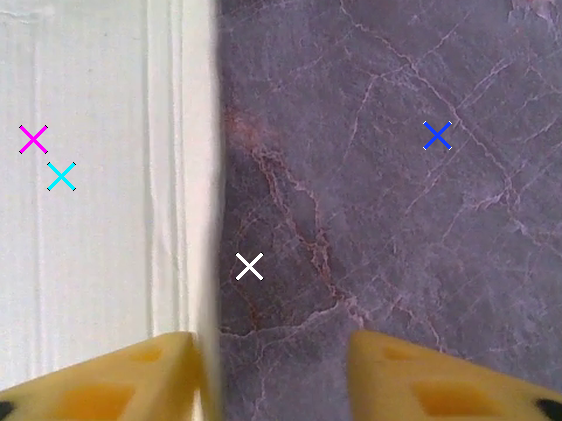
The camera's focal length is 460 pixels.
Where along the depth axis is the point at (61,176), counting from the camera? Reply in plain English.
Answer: It's about 0.133 metres away.
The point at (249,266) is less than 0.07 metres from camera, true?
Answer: Nope.
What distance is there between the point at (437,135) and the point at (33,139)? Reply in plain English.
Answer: Best guess: 0.123 metres.
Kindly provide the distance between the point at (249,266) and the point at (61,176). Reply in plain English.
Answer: About 0.062 metres.
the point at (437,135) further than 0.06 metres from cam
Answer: Yep.
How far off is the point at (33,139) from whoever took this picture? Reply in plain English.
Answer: About 0.132 metres.
